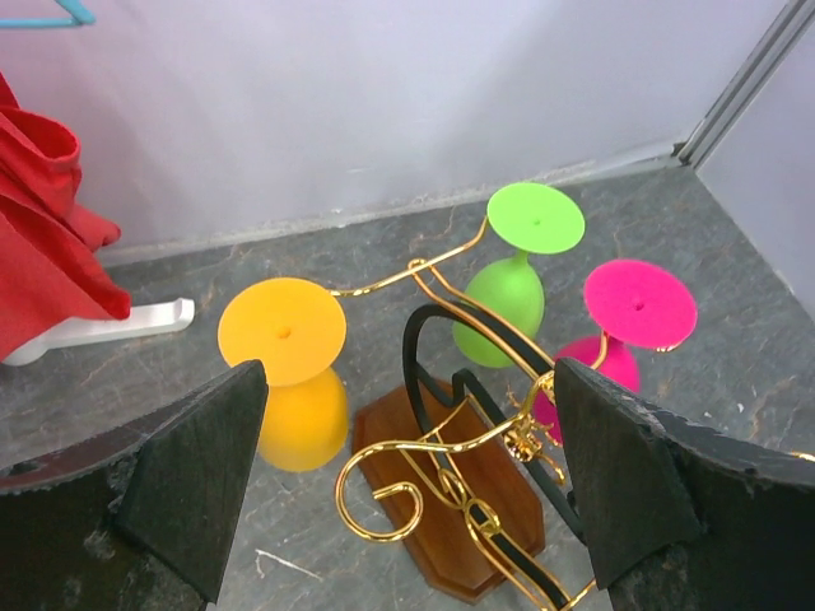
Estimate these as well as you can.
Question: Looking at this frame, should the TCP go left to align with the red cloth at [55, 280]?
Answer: yes

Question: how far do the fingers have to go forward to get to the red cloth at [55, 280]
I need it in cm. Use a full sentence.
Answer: The forward offset of the red cloth at [55, 280] from the gripper's fingertips along the gripper's pointing direction is 20.0 cm.

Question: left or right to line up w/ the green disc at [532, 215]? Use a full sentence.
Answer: The green disc at [532, 215] is positioned to the gripper's right.

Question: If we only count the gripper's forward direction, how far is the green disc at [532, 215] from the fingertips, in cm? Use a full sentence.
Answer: The forward offset of the green disc at [532, 215] from the gripper's fingertips along the gripper's pointing direction is 21.9 cm.

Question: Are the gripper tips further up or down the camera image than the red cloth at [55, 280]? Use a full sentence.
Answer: In the camera image, the gripper tips appear further down.

